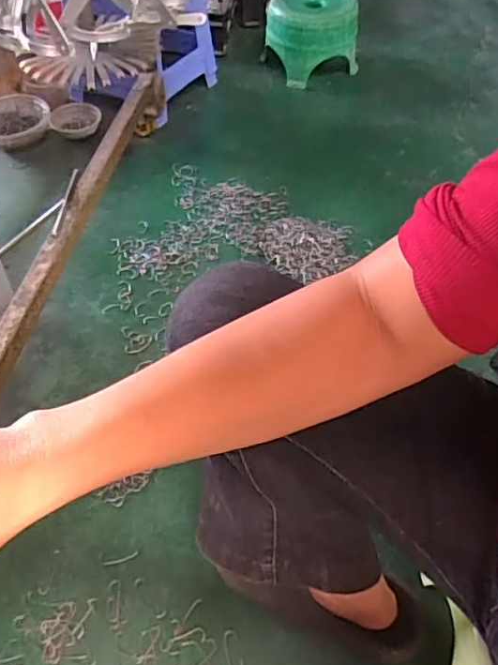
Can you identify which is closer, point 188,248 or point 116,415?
point 116,415

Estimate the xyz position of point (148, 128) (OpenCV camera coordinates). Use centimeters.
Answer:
(-22.7, -46.3, 125.0)

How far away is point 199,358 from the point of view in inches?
11.44

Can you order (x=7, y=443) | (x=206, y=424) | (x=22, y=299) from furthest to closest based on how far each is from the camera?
1. (x=22, y=299)
2. (x=206, y=424)
3. (x=7, y=443)

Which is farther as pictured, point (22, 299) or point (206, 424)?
point (22, 299)

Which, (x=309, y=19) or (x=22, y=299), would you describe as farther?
(x=309, y=19)

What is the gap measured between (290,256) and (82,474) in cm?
78.2

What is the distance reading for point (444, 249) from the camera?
27.9cm

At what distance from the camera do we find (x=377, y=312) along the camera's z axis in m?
0.320

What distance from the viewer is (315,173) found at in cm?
117.8

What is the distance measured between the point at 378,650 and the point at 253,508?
21.8cm

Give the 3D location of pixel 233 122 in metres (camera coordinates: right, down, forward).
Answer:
(-0.036, -0.499, 1.315)

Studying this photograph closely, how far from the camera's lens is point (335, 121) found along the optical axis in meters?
1.309

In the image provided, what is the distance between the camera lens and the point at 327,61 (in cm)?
138.7

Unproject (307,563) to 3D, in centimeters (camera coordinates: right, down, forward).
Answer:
(5.6, 22.3, 55.7)

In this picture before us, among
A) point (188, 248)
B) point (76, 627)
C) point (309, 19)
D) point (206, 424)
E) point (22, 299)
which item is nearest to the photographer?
point (206, 424)

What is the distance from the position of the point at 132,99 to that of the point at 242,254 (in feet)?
1.199

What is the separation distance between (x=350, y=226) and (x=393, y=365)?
2.548 feet

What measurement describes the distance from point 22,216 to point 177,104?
1.592 ft

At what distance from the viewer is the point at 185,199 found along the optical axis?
44.30 inches

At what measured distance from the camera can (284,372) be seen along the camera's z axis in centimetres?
30.5

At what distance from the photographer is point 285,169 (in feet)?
3.879

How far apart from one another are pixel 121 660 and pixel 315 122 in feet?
3.688
